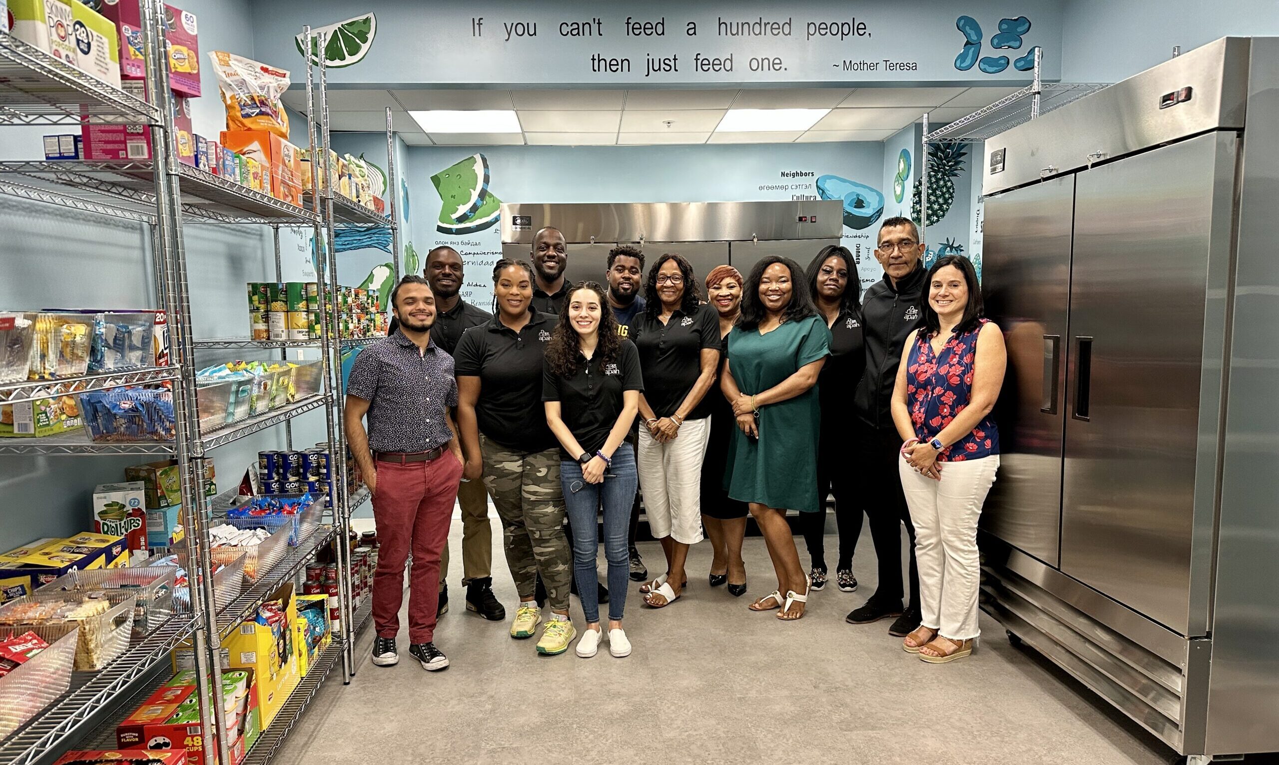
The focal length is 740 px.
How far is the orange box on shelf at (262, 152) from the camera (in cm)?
261.1
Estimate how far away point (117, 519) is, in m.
2.457
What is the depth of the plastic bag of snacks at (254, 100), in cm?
258.0
